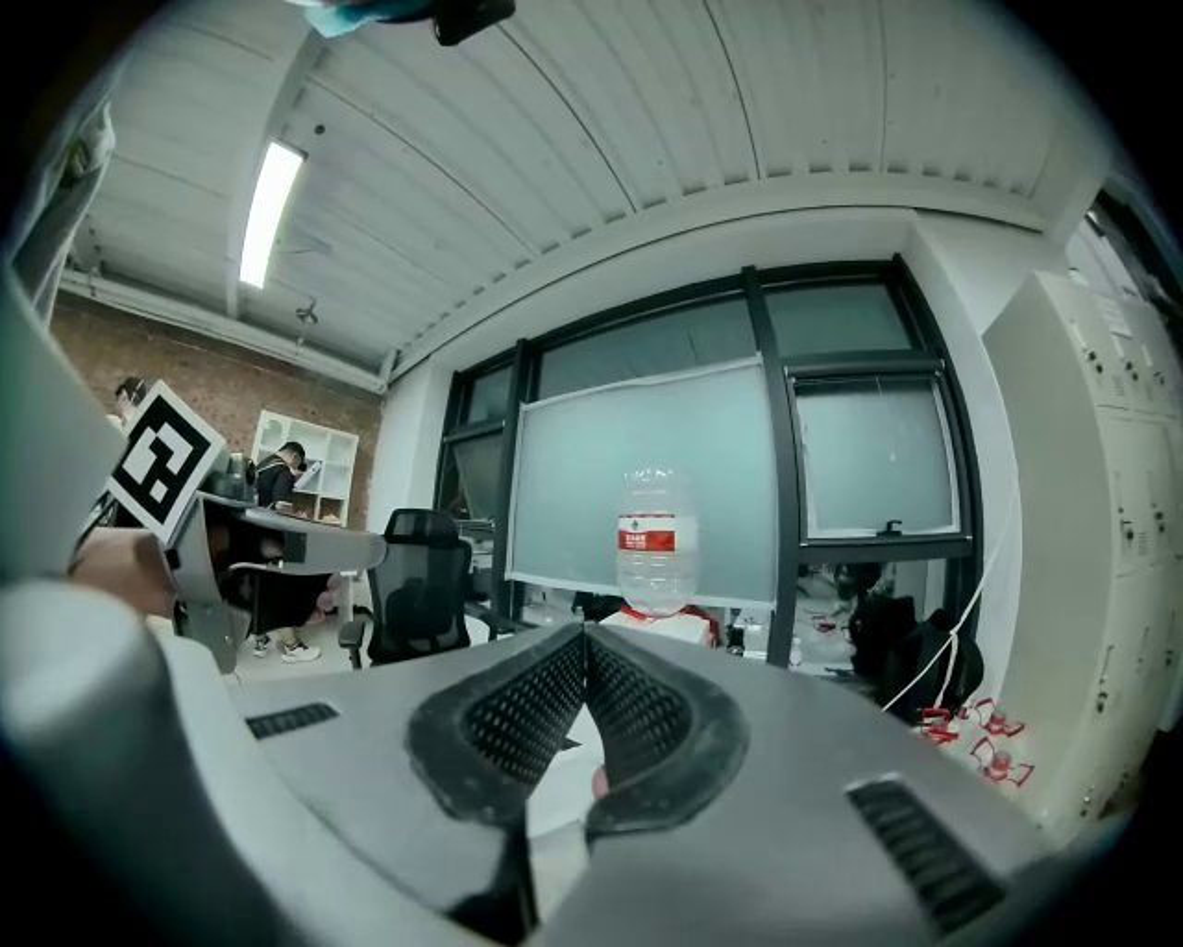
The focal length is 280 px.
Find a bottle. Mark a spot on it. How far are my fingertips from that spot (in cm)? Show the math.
Where the fingertips would meet: pixel (573, 615), depth ≈ 10.7 cm
Bottle: pixel (658, 524), depth ≈ 70.9 cm
Forward = object depth - fingertip depth = 70.9 - 10.7 = 60.2 cm
Right of the fingertips ≈ 18.3 cm
Down from the fingertips ≈ 5.3 cm
Distance = sqrt(forward^2 + right^2 + down^2) = sqrt(60.2^2 + 18.3^2 + 5.3^2) = 63.1 cm
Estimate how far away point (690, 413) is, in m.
1.352
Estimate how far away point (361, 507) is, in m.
2.381
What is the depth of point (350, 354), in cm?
230.3
